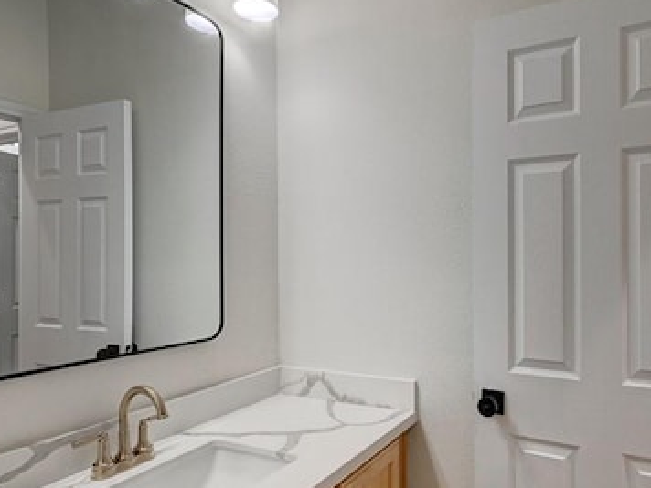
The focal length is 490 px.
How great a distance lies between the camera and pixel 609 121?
1145 millimetres

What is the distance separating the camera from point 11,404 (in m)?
1.22

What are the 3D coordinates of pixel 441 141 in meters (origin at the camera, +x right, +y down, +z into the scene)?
(0.39, -0.33, 1.54)

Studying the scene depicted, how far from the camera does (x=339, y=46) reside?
1781 mm

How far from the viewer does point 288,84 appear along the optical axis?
6.28 feet

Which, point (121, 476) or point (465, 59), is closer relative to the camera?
point (121, 476)

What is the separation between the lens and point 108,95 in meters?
1.44

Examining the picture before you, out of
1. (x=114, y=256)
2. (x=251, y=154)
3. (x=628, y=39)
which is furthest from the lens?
(x=251, y=154)

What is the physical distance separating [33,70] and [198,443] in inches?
39.7

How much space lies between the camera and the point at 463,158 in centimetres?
149

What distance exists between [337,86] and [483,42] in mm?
572

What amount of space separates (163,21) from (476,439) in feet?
5.06

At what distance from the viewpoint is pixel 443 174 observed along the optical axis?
60.4 inches

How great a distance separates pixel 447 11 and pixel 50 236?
1.29 metres

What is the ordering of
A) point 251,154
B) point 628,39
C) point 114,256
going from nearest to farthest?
1. point 628,39
2. point 114,256
3. point 251,154

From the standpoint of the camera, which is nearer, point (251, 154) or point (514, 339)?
point (514, 339)

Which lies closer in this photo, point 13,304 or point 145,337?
point 13,304

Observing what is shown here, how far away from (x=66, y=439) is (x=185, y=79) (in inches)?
41.3

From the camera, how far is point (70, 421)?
130 cm

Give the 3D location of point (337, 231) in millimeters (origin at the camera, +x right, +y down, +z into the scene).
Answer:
(62, -44, 1773)

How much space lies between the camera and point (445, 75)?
154 cm

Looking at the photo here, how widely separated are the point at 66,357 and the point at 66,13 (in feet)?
2.73

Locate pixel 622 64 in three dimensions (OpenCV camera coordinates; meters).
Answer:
(0.76, -0.46, 1.14)
